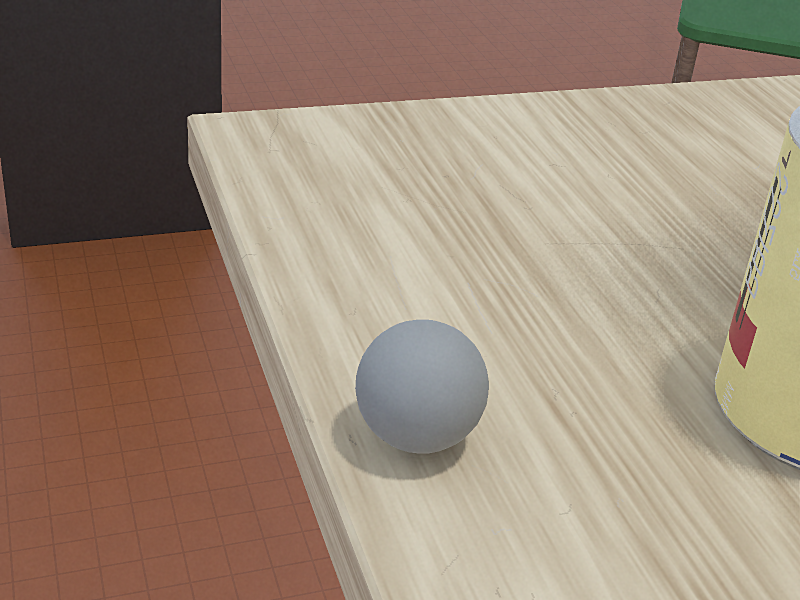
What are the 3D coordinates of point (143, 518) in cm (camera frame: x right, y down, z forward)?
(-35.1, 29.9, 161.8)

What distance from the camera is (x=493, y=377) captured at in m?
0.421

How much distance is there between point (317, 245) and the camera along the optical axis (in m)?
0.485

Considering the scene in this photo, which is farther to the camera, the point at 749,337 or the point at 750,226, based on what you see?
the point at 750,226

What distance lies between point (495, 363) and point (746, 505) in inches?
3.98

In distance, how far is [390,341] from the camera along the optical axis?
0.367 metres

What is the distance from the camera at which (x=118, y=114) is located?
2065mm

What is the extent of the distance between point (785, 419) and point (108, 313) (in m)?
1.739

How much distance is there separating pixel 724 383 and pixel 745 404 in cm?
1.4

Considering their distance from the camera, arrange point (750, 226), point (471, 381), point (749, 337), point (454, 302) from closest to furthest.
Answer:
point (471, 381)
point (749, 337)
point (454, 302)
point (750, 226)

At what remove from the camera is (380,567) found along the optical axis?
342 mm

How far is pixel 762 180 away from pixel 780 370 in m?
0.211

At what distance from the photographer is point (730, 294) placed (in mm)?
479

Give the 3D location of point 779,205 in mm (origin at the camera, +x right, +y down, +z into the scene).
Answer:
(117, -29, 365)

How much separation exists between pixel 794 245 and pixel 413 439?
5.13 inches

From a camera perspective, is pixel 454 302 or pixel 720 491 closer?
pixel 720 491

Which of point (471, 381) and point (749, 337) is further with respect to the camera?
point (749, 337)

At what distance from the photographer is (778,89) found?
2.163 feet

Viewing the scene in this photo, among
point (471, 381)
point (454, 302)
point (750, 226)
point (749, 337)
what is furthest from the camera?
point (750, 226)

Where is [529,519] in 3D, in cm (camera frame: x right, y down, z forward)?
(4.0, 6.7, 36.3)

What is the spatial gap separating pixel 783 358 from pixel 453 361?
0.347ft

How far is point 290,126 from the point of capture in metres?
0.574

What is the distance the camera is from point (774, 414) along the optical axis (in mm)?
384
